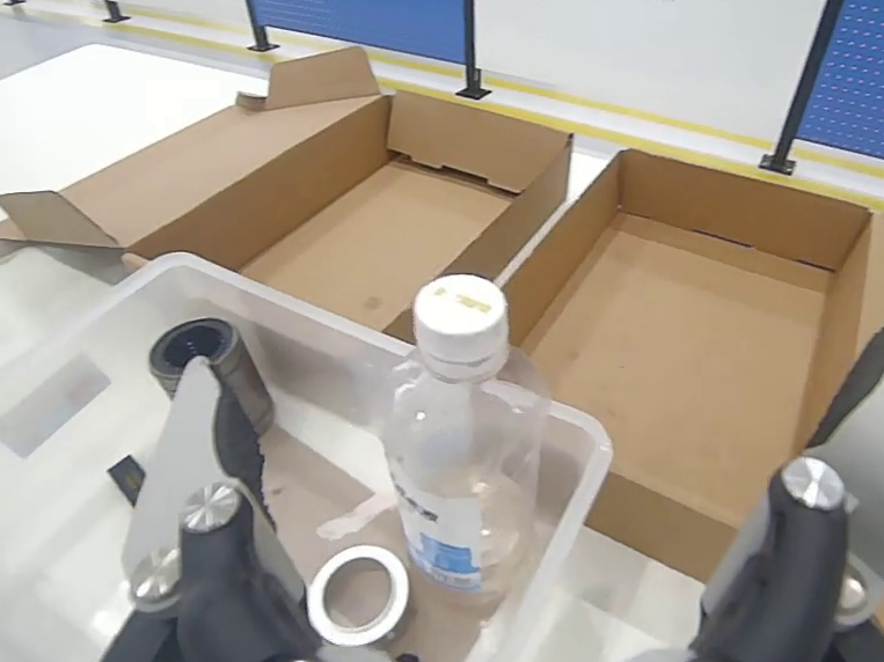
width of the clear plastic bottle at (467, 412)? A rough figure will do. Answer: around 0.06 m
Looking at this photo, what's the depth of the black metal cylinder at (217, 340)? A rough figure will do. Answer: around 0.34 m
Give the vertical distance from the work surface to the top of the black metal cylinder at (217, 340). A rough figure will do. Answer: around 0.07 m
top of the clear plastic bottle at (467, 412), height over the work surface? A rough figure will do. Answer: around 0.19 m
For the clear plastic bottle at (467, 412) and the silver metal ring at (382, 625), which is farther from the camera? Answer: the silver metal ring
